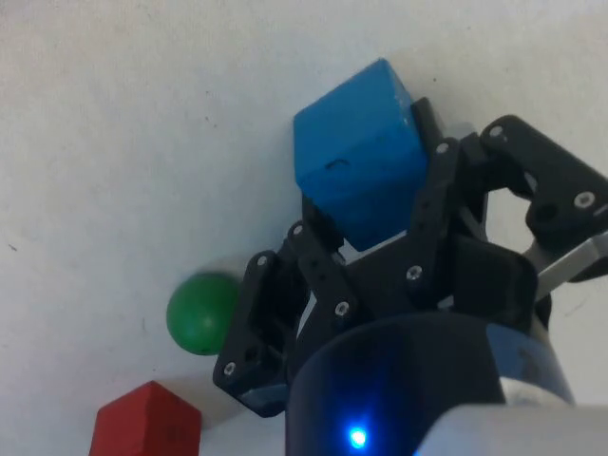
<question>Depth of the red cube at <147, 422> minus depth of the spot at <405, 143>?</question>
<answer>139 millimeters</answer>
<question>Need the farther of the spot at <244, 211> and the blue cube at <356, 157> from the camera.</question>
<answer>The spot at <244, 211></answer>
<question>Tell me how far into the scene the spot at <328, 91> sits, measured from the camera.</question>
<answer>256 millimeters</answer>
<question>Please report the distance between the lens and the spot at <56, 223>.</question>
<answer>290 millimeters</answer>
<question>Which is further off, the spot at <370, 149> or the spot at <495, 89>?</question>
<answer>The spot at <495, 89></answer>
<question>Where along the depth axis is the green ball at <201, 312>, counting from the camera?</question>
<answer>292 millimeters</answer>
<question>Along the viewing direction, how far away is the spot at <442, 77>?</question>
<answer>257 millimeters</answer>
